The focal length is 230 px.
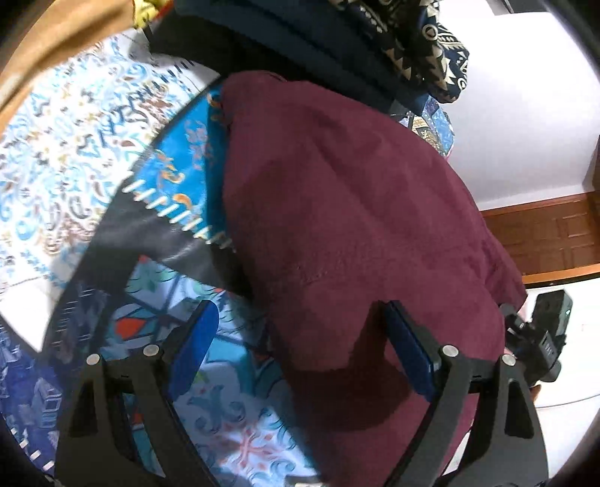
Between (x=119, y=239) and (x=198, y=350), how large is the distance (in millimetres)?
83

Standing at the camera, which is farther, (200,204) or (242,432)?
(200,204)

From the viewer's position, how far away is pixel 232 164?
124 mm

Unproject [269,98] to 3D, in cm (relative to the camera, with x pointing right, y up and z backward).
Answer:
(-2.1, 9.4, -12.9)

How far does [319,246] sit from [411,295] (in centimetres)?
6.0

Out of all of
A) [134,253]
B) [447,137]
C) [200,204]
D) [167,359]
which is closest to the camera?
[167,359]

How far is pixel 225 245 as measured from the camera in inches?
5.83

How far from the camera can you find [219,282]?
13.8 cm

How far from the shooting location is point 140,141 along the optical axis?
0.111 metres

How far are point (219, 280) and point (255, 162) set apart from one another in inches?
2.98

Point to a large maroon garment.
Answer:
(356, 206)

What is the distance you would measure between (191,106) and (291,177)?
10.9 centimetres

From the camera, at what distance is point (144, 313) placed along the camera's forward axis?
0.105m

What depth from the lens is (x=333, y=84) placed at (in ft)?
0.515

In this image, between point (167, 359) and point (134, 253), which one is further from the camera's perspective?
point (134, 253)

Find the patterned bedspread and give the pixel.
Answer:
[75,150]

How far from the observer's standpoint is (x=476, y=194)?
170.5cm

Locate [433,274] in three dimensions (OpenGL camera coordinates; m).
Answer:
(0.084, -0.021, -0.128)

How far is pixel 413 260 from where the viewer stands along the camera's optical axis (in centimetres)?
12.7
